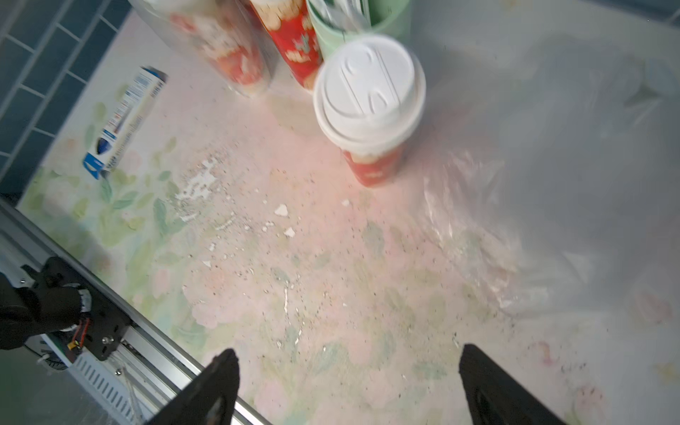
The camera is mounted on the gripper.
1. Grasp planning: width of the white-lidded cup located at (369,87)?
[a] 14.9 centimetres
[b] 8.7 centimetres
[b]
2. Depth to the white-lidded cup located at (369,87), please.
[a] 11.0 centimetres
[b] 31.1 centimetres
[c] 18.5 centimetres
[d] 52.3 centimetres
[c]
